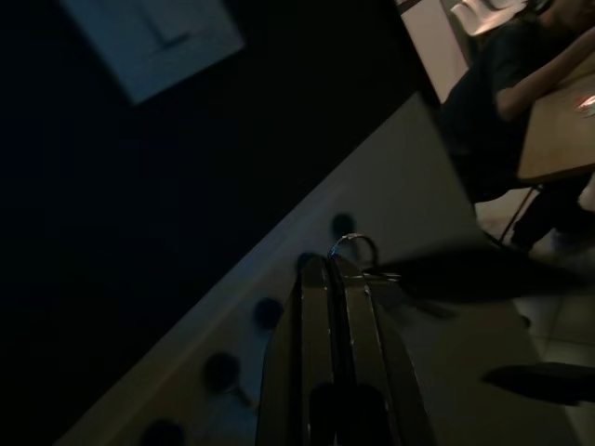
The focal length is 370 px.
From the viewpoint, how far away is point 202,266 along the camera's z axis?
20.8 cm

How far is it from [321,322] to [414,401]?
24mm

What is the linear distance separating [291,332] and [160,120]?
0.537ft

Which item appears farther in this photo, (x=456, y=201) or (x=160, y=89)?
(x=456, y=201)

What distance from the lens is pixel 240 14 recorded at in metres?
0.235

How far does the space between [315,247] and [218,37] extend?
146 mm

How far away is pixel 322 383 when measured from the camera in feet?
0.228

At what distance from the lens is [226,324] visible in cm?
21.0

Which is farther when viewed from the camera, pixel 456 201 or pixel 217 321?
pixel 456 201

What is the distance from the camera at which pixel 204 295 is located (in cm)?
20.6

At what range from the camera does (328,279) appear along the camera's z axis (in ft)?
0.309

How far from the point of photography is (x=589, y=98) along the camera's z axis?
0.830 metres

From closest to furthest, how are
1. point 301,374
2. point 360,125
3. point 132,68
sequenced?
point 301,374, point 132,68, point 360,125

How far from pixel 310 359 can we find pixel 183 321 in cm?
14.4

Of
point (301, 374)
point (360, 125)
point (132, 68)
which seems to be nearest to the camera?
point (301, 374)

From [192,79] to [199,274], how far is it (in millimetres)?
112

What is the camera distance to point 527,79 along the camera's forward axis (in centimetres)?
101.2

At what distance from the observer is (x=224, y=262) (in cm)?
21.6

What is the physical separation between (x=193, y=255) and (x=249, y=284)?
0.038 m

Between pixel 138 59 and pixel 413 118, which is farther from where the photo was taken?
pixel 413 118

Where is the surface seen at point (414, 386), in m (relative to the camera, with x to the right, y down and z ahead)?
(0.021, 0.030, 0.067)

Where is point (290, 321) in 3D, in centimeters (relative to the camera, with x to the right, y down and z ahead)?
(-0.2, 2.2, 8.3)

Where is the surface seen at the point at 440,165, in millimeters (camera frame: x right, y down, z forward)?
(132, -53, 343)
